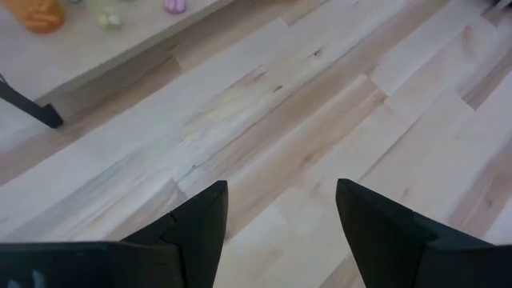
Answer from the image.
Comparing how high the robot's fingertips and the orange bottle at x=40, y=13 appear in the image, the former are lower.
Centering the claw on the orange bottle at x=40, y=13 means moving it 0.213 m to the left and 0.090 m up.
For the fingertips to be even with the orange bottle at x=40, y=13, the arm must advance 0.169 m.
